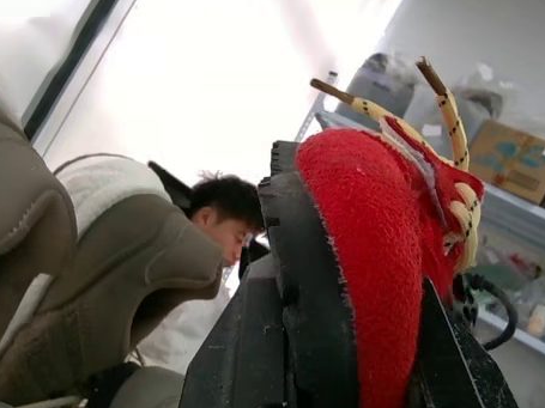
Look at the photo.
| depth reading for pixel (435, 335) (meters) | 0.07 |
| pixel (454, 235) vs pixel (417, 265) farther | pixel (454, 235) |
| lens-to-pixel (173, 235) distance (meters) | 0.27 |
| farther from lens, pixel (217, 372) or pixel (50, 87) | pixel (50, 87) |
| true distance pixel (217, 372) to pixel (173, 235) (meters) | 0.21 |
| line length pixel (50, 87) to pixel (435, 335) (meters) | 1.22 |
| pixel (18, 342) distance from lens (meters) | 0.24 |
